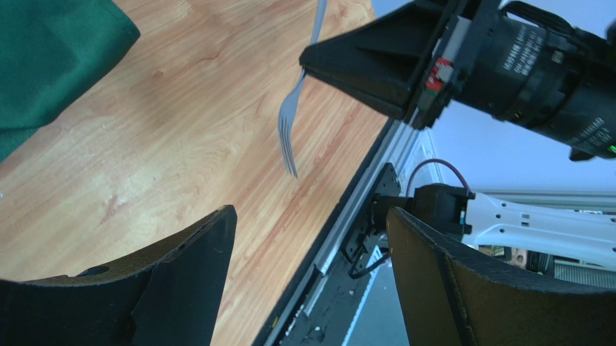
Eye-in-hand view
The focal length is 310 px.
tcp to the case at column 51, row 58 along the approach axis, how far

Estimated 9.4 cm.

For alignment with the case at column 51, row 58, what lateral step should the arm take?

Looks like 16.0 cm to the left.

